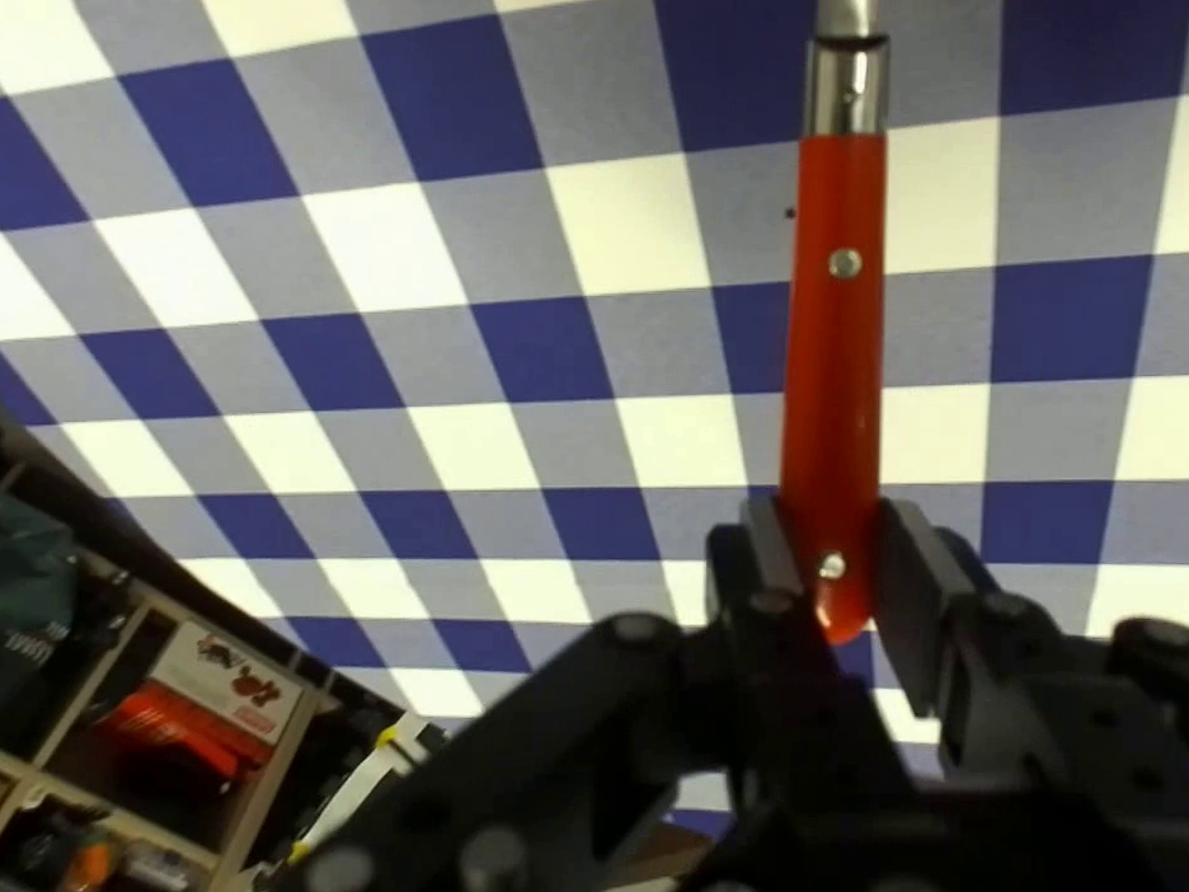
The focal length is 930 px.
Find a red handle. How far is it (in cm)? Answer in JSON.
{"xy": [835, 367], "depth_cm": 15.4}
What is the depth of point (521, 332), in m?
0.315
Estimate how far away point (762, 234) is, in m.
0.273
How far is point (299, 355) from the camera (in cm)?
34.2
